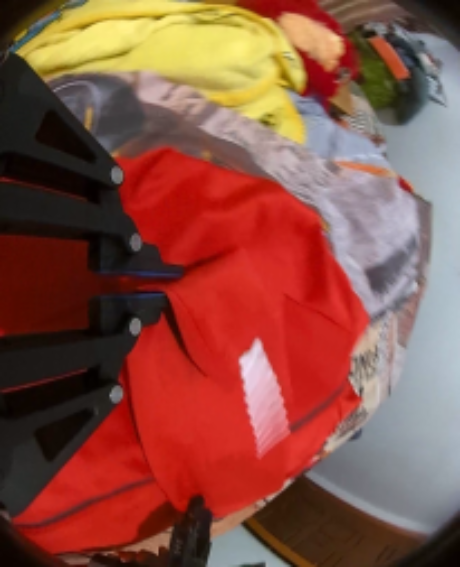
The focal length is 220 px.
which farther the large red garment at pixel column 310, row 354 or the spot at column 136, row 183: The large red garment at pixel column 310, row 354.
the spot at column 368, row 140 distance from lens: 292 mm.
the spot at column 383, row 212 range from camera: 297 mm.
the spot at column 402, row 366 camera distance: 463 mm.
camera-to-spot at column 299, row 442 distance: 217 mm.
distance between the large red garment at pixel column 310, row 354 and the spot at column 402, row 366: 499 mm.
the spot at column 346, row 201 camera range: 312 mm.
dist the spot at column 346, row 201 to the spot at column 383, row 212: 74 mm.
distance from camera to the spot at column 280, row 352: 197 mm.
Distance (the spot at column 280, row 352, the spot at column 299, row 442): 148 mm.
